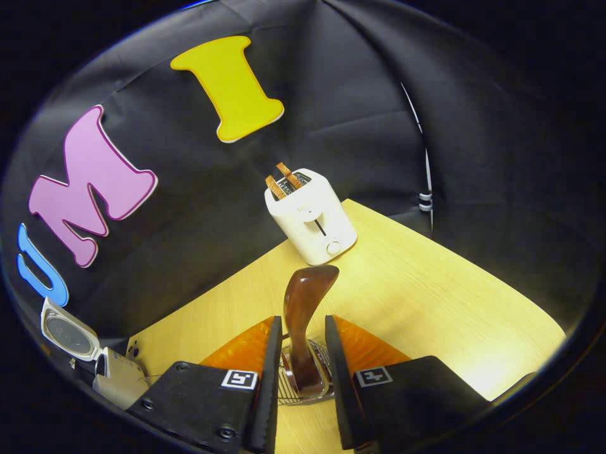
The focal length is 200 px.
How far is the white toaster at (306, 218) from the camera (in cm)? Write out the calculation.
Actual span ~ 12.4 cm
Endpoints: (284, 233), (337, 198)
Span in pixels = sqrt((337 - 284)**2 + (233 - 198)**2) = 64 px
Depth = focal length * actual span / span in pixels = 200 * 12.4 / 64 = 38.8 cm
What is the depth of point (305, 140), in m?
0.48
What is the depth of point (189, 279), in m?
0.54
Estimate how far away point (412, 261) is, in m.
0.31
